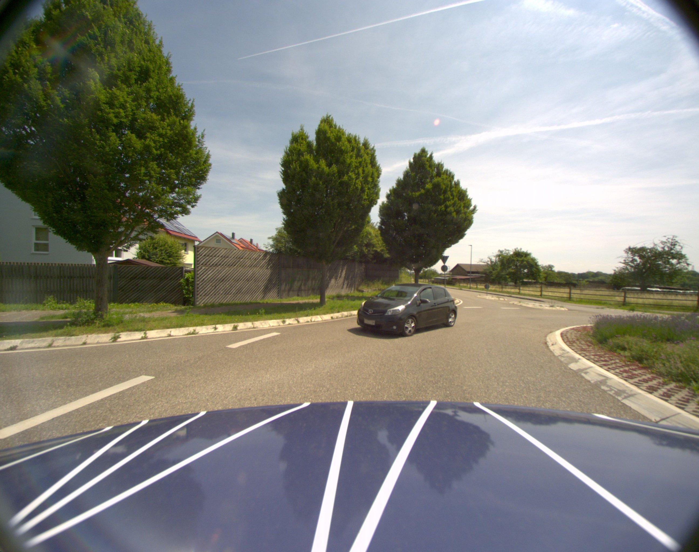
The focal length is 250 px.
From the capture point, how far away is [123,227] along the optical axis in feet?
22.2

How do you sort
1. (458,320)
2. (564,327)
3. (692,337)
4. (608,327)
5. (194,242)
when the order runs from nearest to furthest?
(692,337), (608,327), (458,320), (564,327), (194,242)

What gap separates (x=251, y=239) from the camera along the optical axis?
49.5 meters

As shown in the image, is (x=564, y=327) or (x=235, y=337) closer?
(x=235, y=337)

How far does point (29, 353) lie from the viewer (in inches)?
200

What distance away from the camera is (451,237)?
1714 centimetres

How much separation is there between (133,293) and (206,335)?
10.1 meters

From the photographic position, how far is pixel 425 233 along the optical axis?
655 inches

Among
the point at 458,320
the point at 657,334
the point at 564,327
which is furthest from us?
the point at 564,327

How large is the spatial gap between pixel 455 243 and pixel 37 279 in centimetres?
2381

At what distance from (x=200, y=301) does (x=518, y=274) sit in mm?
52046

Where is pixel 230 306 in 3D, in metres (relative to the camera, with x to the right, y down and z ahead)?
(-6.02, 1.38, 12.29)

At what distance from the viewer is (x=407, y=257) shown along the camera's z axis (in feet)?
58.4

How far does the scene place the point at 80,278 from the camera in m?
12.4

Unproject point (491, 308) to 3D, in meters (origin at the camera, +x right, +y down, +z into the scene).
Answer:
(9.62, 2.04, 16.75)

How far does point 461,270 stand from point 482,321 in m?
71.9

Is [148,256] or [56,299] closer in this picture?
[56,299]

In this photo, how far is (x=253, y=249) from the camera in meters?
42.5

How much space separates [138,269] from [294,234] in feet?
29.9

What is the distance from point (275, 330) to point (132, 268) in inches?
429

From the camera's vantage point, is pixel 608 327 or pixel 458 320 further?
pixel 458 320

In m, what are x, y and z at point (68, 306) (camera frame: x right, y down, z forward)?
(-12.69, 1.23, 11.02)

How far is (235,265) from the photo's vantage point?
511 inches
